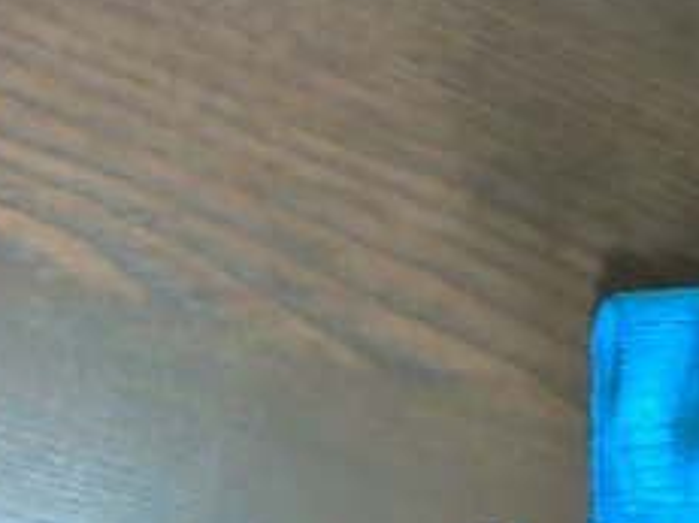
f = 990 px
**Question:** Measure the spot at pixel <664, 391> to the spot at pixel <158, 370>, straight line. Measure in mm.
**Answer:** Close to 162 mm.

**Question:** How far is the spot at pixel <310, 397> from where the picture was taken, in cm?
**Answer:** I'd say 33.5 cm.

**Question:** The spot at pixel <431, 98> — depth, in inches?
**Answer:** That's 13.8 in.

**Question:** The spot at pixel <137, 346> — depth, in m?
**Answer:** That's 0.333 m.

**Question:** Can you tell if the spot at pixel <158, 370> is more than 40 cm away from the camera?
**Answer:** no

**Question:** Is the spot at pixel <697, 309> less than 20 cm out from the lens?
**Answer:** no

